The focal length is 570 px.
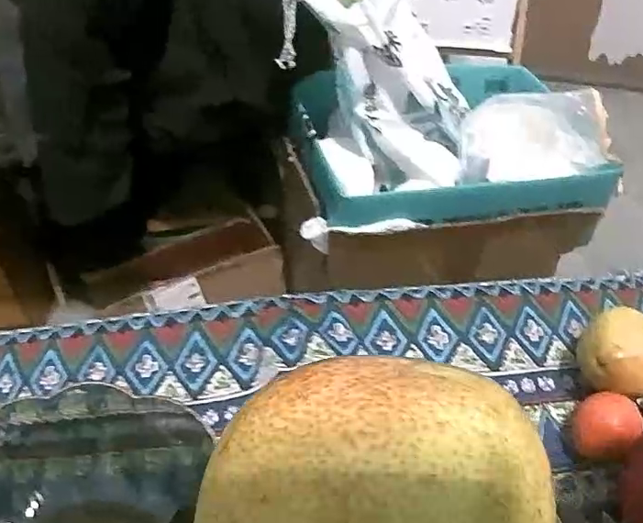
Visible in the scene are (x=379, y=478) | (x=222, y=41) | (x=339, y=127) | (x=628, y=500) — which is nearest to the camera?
(x=379, y=478)

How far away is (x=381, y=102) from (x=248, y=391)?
37.4 centimetres

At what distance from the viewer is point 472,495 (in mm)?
78

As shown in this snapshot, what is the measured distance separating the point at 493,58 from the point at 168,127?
49.0 cm

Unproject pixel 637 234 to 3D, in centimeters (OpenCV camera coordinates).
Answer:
(69.1, -8.4, 111.1)

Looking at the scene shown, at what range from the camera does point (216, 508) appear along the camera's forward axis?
8.2 cm

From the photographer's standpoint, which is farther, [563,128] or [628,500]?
[563,128]

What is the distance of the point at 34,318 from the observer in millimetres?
850

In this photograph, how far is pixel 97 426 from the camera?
0.31 metres

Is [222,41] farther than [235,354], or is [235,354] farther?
[222,41]

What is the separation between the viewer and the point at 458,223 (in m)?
0.58

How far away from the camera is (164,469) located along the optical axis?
28.9 cm

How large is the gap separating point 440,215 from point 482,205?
4.8 cm

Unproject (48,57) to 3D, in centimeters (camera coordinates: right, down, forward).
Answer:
(-26.0, -20.4, 46.9)

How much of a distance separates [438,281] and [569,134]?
0.773 feet

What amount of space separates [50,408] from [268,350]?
14.7 centimetres

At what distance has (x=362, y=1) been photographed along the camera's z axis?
520 mm

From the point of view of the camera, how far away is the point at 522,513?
0.266ft

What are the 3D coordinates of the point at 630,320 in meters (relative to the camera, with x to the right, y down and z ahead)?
(0.200, 0.032, 0.326)

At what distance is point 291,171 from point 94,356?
14.66 inches

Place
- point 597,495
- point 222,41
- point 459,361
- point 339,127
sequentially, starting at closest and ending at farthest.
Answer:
point 597,495, point 459,361, point 222,41, point 339,127

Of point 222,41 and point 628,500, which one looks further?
point 222,41

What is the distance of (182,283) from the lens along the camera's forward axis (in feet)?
2.42
